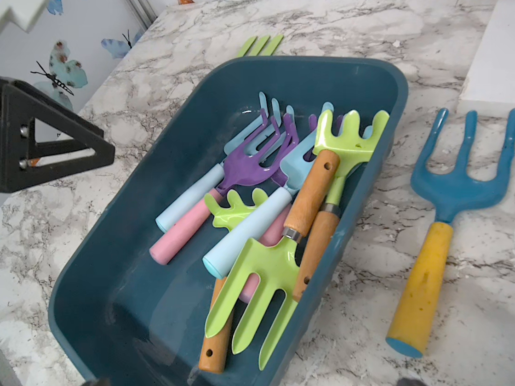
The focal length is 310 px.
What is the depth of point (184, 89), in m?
0.534
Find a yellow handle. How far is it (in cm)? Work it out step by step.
Location: (416, 308)
Opposite edges: (402, 353), (447, 223)
Apparent span = √((447 - 402)² + (353 - 223)²) = 138 px
Real span ≈ 10.3 cm
Depth = focal length × real span / apparent span = 310 × 10.3 / 138 = 23.1 cm
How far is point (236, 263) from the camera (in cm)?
26.2
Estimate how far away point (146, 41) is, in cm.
69.6
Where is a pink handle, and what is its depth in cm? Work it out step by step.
Location: (165, 248)
Opposite edges: (155, 260), (206, 206)
Apparent span = √((206 - 155)² + (260 - 206)²) = 74 px
Real span ≈ 7.8 cm
Depth = focal length × real span / apparent span = 310 × 7.8 / 74 = 32.7 cm
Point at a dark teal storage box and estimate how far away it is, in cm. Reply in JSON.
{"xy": [128, 306], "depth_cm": 35.2}
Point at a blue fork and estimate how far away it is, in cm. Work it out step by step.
Location: (456, 193)
Opposite edges: (427, 345), (473, 110)
Apparent span = √((473 - 427)² + (345 - 110)²) = 239 px
Real span ≈ 20.3 cm
Depth = focal length × real span / apparent span = 310 × 20.3 / 239 = 26.3 cm
